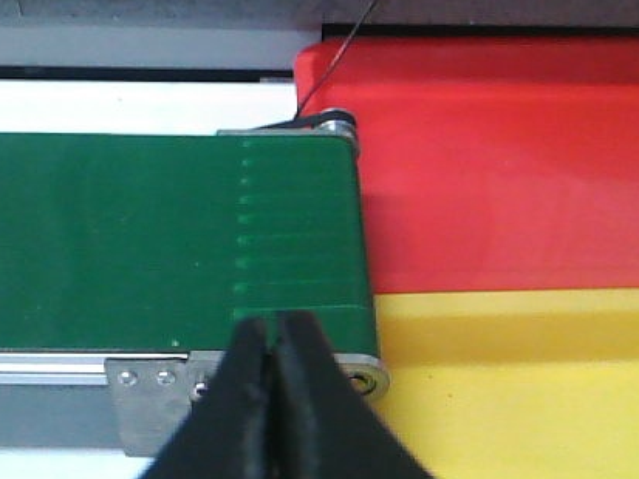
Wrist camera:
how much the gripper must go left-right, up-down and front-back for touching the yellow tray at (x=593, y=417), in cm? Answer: right 14.7cm, down 16.4cm, forward 19.8cm
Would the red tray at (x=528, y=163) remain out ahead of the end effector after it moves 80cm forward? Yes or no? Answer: no
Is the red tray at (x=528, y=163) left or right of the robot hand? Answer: right
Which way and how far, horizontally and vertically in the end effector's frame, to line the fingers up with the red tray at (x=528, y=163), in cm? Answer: right 16.8cm, down 10.5cm
